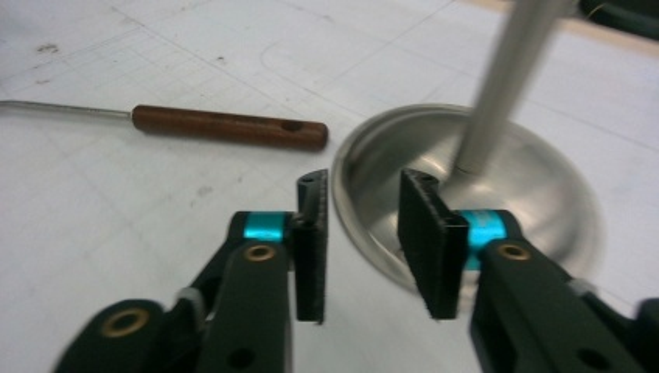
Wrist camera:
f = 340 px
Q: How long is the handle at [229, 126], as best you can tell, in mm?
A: 124 millimetres
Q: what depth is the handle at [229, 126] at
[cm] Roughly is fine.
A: 21 centimetres
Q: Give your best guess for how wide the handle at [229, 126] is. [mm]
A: 16 millimetres
